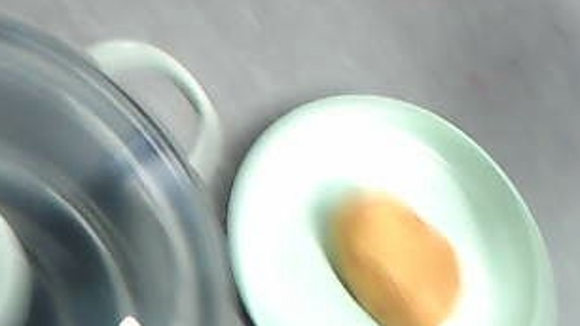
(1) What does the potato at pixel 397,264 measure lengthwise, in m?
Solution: 0.089 meters
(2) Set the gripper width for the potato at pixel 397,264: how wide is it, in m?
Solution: 0.063 meters
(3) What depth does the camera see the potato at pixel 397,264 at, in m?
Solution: 0.494 meters
